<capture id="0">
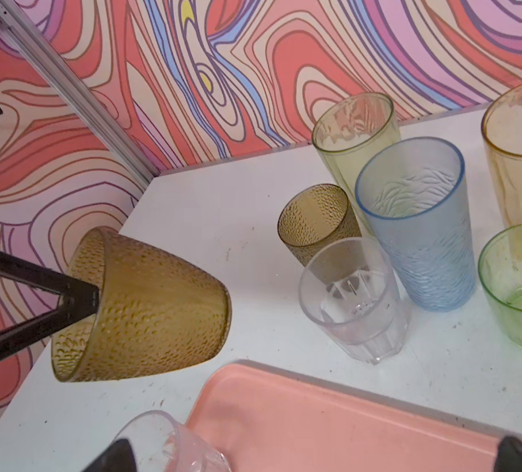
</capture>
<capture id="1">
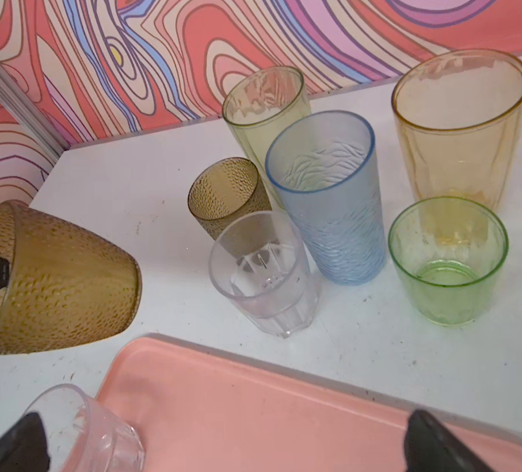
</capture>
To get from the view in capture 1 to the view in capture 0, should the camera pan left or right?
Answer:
left
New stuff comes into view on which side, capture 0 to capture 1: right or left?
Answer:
right
